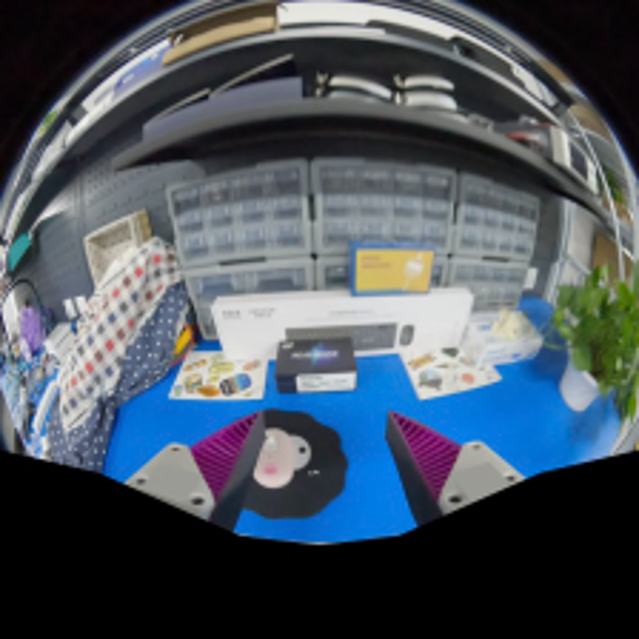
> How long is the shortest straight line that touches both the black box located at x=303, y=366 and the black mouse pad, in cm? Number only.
4
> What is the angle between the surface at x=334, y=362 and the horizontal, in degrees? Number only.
3
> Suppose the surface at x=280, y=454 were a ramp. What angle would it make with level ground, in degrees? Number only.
12
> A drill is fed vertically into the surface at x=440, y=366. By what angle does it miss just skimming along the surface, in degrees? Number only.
89
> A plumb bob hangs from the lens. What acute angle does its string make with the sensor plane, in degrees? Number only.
33
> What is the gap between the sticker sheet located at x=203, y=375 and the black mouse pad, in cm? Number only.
4
